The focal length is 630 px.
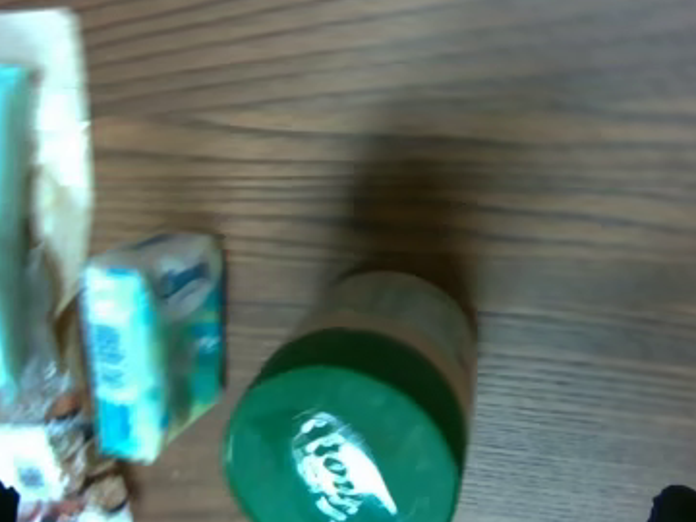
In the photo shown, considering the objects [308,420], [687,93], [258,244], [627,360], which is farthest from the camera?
[258,244]

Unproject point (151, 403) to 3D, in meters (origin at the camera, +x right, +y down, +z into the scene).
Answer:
(-0.069, 0.050, 0.217)

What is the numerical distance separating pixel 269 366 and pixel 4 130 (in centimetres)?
14.3

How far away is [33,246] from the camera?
0.254 meters

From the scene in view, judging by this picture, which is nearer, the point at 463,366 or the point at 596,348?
the point at 463,366

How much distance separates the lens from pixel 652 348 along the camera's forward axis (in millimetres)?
218

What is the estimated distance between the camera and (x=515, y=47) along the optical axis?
20.2cm

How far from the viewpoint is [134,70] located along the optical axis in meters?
0.235

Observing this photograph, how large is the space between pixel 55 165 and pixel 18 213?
0.024m

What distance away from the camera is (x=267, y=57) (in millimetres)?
222

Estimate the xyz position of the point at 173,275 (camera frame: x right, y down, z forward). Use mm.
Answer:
(-61, 5, 217)

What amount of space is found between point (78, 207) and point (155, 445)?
0.103m

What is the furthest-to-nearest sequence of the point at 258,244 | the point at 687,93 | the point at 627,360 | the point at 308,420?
the point at 258,244
the point at 627,360
the point at 687,93
the point at 308,420

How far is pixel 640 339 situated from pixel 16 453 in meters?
0.256

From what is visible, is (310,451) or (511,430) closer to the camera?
(310,451)

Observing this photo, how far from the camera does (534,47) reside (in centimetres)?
20.0

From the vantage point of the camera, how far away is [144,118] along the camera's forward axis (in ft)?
0.788

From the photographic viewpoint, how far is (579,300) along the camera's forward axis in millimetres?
219

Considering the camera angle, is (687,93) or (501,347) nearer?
(687,93)

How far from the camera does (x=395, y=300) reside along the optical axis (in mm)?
200

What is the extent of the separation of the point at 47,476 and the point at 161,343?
107mm

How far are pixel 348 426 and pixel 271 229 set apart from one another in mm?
103

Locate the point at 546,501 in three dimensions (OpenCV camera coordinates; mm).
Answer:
(79, 96, 245)
